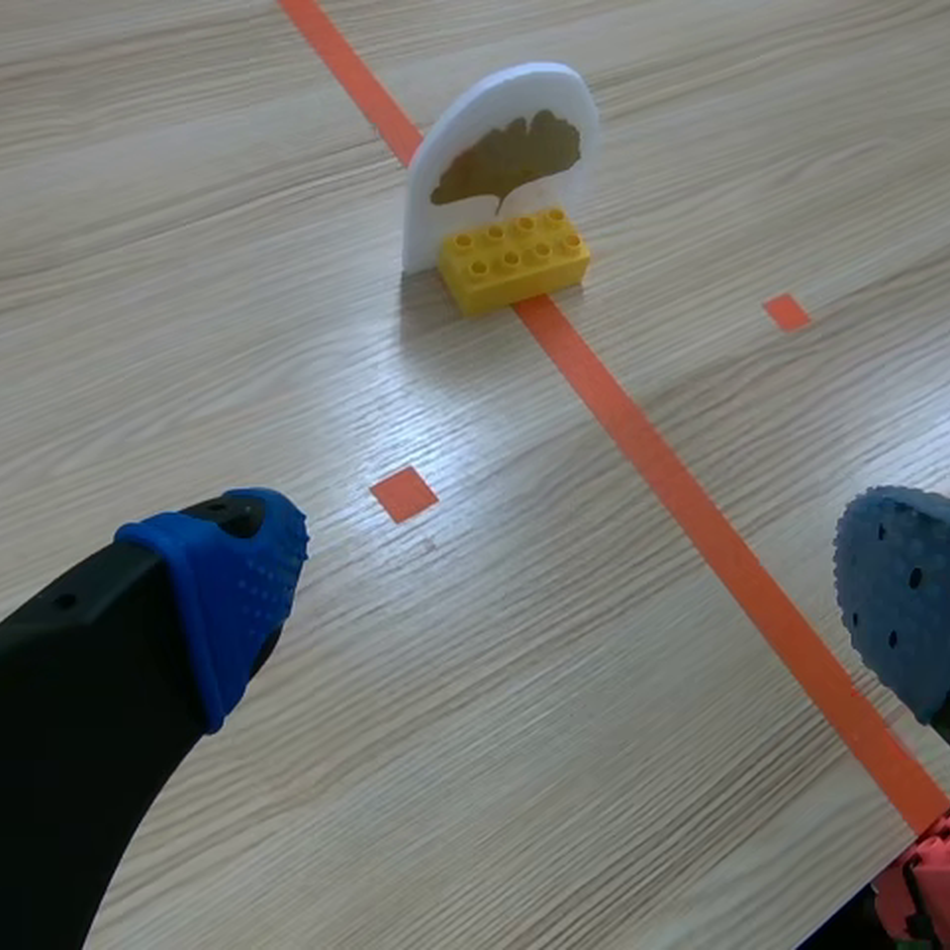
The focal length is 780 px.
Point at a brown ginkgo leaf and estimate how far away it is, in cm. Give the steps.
Position in the image: (523, 153)
Edge pixels: (435, 204), (572, 124)
Size in pixels = sqrt((572 - 435)^2 + (204 - 124)^2) = 159 px
Real size ≈ 6.6 cm
Distance from the camera = focal length * real size / size in pixels = 780 * 6.6 / 159 = 32.4 cm
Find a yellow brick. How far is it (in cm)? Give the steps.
Position in the image: (531, 256)
Edge pixels: (444, 280), (581, 241)
Size in pixels = sqrt((581 - 444)^2 + (280 - 241)^2) = 142 px
Real size ≈ 6.7 cm
Distance from the camera = focal length * real size / size in pixels = 780 * 6.7 / 142 = 36.8 cm
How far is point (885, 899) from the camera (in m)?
0.274
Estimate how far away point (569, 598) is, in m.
0.303
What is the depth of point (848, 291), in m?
0.404
